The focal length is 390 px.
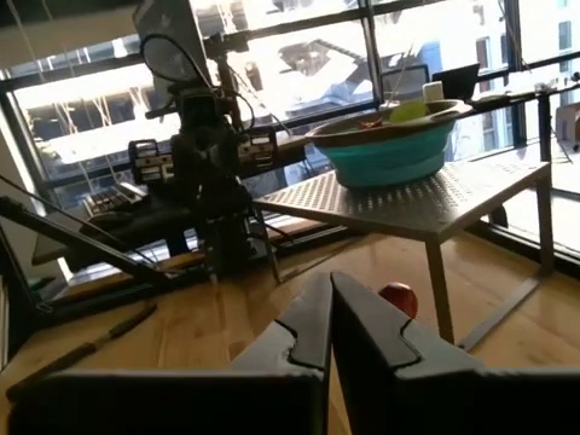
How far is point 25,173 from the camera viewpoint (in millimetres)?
3213

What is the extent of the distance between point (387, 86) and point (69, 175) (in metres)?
2.84

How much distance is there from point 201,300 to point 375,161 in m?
0.35

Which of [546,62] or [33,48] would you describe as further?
[546,62]

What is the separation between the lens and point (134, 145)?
1.590 feet

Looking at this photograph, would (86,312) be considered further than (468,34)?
No

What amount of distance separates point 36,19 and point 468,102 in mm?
3411

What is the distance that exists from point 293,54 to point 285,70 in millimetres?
142

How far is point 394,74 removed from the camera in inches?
136.13

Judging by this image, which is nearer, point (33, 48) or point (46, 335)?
point (46, 335)

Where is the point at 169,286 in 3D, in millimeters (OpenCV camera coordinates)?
(-208, 120, 682)

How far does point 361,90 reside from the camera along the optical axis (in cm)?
343.1

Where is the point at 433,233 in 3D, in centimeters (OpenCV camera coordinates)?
(12.2, 1.4, 33.0)

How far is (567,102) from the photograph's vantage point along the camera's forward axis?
3.70 meters

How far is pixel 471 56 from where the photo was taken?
3.54 meters

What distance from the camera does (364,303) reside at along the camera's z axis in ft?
0.27

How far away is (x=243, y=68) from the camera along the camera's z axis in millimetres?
3286
